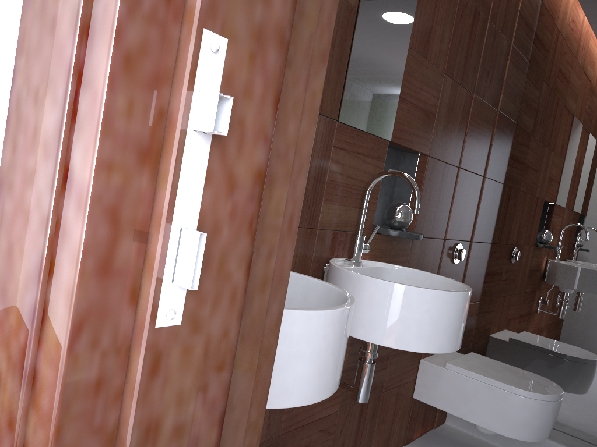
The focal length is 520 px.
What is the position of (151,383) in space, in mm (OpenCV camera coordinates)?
(-69, 75, 241)

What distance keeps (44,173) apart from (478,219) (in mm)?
2490

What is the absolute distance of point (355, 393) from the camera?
1.55m

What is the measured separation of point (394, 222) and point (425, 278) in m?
0.26

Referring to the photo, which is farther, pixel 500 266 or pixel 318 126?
pixel 500 266

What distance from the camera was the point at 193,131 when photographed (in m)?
0.23

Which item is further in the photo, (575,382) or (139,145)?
(575,382)

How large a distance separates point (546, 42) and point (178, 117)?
2.87 m

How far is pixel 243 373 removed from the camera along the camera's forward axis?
335 millimetres

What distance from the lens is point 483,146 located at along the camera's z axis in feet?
7.88

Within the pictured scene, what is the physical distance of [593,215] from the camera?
2.45 meters

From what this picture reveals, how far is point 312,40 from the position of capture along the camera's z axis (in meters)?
0.33

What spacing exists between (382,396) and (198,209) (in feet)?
6.50

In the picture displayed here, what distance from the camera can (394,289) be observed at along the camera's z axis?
1315 millimetres

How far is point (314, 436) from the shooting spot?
1.71m

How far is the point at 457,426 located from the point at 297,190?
264cm

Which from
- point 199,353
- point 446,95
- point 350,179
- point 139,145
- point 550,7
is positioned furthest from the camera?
point 550,7

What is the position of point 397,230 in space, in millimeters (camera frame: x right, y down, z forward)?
(354, 24, 1842)

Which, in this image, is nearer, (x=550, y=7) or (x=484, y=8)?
(x=484, y=8)

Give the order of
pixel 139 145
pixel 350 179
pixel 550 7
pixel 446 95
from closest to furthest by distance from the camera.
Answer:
pixel 139 145, pixel 350 179, pixel 446 95, pixel 550 7

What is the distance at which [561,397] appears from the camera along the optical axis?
2.06 metres

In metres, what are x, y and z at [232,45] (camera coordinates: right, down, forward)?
(-0.03, -0.08, 0.24)

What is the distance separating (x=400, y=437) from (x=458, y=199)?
108cm
